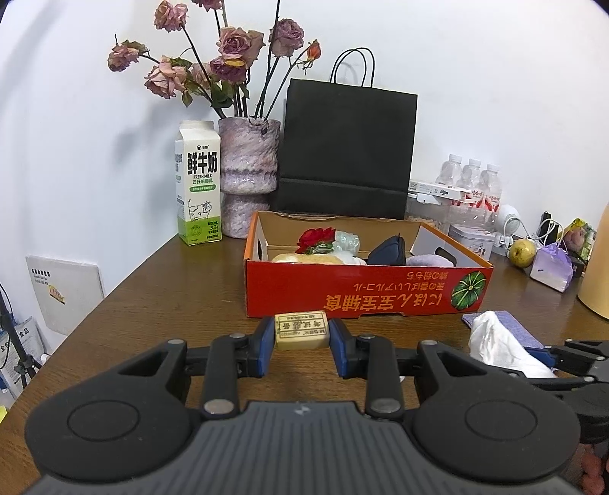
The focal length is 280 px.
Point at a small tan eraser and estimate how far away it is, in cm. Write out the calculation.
Position in the image: (297, 330)
Endpoints: (300, 312), (303, 349)
Span in the image = sqrt((303 - 300)**2 + (349 - 312)**2) = 37 px
Real span ~ 2.0 cm
Depth = focal length * real span / span in the image = 280 * 2.0 / 37 = 15.1 cm
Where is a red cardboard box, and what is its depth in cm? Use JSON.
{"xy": [349, 291], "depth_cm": 30.5}
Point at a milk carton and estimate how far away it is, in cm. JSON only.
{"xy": [197, 143], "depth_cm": 44.5}
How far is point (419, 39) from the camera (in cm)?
49.5
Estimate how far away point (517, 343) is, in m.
0.182
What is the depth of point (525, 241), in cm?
51.3
